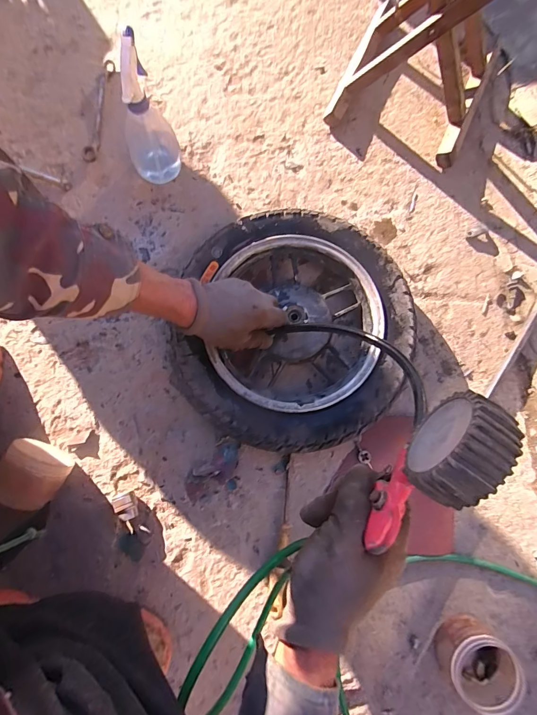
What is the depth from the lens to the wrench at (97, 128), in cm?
63.8
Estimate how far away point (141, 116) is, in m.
0.501
